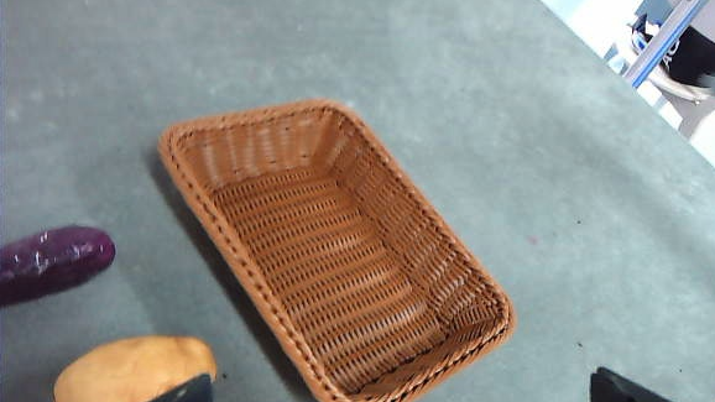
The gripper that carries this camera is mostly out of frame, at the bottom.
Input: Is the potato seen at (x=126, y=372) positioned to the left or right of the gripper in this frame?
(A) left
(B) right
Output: (A)
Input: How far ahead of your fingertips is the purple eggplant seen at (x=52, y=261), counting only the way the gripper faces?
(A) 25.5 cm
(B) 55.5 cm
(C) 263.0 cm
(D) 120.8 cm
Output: (A)
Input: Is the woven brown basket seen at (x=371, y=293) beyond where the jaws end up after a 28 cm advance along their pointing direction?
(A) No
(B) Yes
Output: (B)
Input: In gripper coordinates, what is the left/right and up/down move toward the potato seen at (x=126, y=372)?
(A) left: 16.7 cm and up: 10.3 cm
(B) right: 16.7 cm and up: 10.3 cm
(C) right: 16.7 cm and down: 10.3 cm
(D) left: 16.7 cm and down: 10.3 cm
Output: (D)
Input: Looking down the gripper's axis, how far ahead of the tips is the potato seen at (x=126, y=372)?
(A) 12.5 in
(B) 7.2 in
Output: (B)
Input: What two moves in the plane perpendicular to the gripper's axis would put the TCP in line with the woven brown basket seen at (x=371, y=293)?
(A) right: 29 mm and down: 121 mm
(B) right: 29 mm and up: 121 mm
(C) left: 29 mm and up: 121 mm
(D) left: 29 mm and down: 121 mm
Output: (D)
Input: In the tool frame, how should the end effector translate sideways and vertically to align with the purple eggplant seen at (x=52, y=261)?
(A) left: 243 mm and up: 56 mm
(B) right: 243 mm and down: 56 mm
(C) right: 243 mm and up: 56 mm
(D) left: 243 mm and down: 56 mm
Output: (D)
